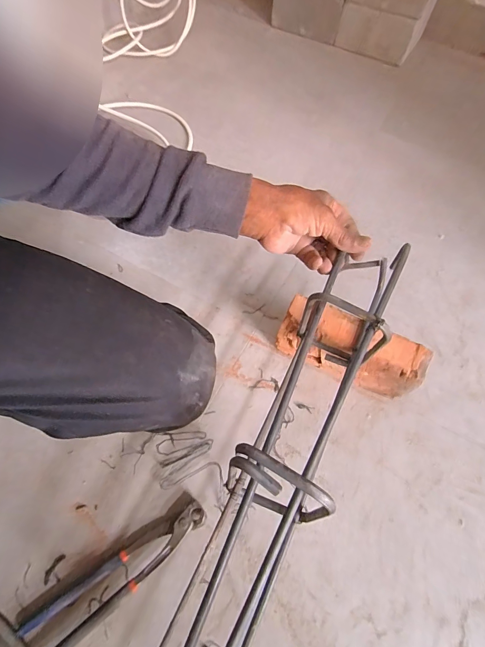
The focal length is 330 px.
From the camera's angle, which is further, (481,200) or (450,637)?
(481,200)

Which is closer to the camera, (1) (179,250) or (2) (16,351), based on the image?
(2) (16,351)

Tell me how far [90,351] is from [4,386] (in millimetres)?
70

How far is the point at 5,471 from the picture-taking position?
1.392ft

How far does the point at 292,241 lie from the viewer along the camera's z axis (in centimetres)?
37.4

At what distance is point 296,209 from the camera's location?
1.083 ft

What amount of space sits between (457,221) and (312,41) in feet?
2.273

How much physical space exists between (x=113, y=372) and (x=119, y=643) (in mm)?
313

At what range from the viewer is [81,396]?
0.291 metres

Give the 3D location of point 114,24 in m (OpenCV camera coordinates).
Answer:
(-0.346, -0.805, 0.899)

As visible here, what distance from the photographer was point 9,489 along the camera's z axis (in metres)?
0.419

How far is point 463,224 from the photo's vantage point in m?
0.654

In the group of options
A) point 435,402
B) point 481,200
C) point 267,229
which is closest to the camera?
point 267,229

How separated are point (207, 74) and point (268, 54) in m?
0.185

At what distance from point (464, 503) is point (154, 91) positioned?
1076 mm

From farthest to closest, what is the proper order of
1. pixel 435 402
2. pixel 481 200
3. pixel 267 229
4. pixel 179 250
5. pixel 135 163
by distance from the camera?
pixel 481 200
pixel 179 250
pixel 435 402
pixel 267 229
pixel 135 163

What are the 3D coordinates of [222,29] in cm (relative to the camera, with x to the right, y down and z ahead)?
(-5.8, -84.7, 96.5)

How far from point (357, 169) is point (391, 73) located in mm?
372

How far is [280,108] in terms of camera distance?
0.821m

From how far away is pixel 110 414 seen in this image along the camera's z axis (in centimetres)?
30.6

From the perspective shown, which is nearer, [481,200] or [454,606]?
[454,606]

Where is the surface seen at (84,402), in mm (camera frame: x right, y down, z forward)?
(-140, 70, 293)

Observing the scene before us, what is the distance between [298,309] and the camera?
44.7cm
